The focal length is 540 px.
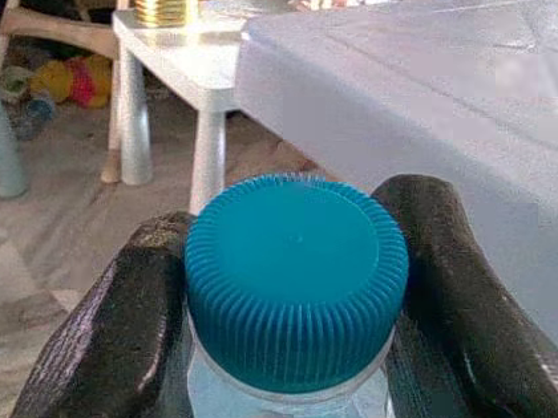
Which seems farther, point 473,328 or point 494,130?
point 494,130

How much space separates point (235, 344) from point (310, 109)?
7.16 inches

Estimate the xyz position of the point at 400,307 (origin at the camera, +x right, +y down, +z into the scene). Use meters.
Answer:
(0.016, 0.013, 0.075)

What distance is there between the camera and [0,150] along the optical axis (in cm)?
126.6

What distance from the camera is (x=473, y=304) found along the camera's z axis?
0.216 ft

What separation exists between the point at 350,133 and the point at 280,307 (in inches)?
6.54

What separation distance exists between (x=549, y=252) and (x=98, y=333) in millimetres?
148

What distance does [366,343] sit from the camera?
0.232 feet

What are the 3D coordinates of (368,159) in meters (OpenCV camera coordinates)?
(0.036, -0.020, 0.221)

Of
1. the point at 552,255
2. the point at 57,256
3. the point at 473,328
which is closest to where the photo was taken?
the point at 473,328

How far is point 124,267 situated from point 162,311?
0.039 feet

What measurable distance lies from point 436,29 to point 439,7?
5.2 cm

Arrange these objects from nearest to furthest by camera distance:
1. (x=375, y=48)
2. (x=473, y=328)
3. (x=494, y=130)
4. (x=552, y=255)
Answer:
(x=473, y=328) < (x=552, y=255) < (x=494, y=130) < (x=375, y=48)

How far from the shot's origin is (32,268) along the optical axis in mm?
1143

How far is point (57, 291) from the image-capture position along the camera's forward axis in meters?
1.097

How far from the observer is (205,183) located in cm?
97.9

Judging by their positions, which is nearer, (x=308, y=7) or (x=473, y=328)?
(x=473, y=328)

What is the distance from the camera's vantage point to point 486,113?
22.3 cm

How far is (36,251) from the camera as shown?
118.5cm

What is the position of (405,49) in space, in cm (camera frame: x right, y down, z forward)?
(6.3, -8.0, 27.5)

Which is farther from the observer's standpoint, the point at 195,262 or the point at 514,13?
the point at 514,13

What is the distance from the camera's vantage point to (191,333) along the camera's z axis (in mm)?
77

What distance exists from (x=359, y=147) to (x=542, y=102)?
0.084 metres
